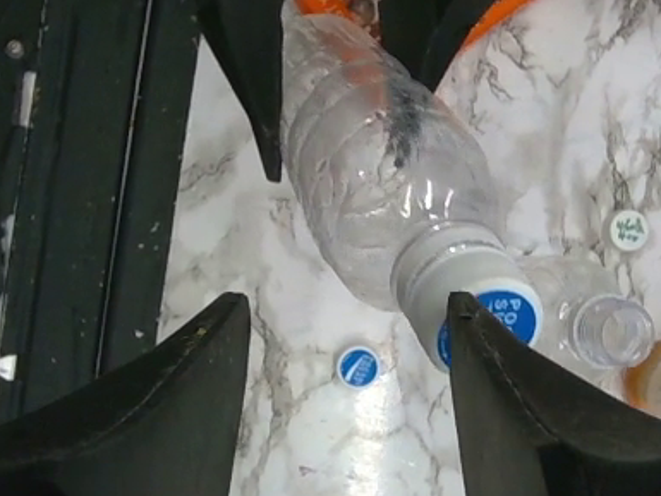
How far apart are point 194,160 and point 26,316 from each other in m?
0.148

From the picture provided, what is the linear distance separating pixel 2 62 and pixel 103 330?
18.6cm

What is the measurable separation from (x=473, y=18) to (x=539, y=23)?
0.821 feet

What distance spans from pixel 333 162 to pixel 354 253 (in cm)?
2.9

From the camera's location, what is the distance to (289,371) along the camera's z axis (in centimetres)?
46.0

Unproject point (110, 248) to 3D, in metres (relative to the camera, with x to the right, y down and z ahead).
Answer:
(-0.145, 0.000, 0.457)

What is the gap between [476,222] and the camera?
0.579 feet

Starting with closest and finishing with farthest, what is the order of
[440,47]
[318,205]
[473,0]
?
[318,205]
[473,0]
[440,47]

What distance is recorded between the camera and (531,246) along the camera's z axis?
468 mm

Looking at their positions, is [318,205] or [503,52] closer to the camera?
[318,205]

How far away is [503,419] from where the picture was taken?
0.277 ft

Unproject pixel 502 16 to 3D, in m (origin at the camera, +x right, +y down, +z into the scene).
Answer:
(0.116, -0.156, 0.442)

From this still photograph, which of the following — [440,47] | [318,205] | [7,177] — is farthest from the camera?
[7,177]

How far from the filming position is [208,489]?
11.6 centimetres

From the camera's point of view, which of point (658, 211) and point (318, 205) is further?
point (658, 211)

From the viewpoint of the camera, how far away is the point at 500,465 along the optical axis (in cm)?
8.8

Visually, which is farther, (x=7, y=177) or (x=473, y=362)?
(x=7, y=177)

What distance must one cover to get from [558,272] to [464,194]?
0.474 feet

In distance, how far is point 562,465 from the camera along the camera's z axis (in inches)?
2.34

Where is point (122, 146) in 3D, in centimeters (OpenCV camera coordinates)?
(-13.8, -6.8, 45.5)

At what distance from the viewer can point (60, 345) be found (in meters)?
0.453

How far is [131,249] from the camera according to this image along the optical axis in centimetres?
46.1

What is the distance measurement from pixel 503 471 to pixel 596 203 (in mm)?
424
